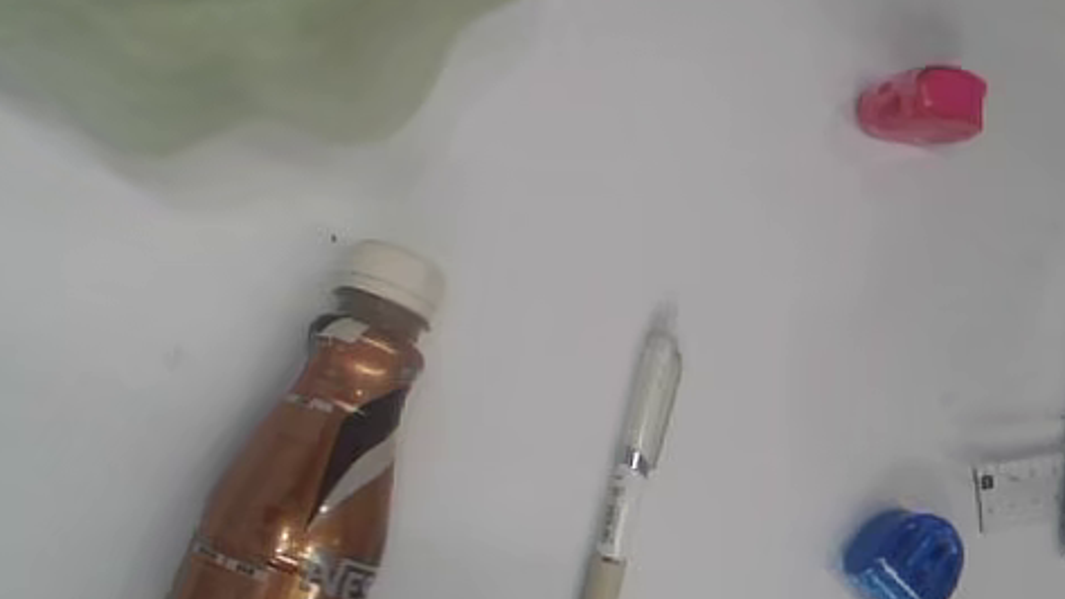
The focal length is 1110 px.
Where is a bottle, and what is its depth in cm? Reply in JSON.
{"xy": [284, 557], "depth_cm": 32.0}
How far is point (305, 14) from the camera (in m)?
0.373
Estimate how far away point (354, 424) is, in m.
0.333
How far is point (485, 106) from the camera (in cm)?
39.0
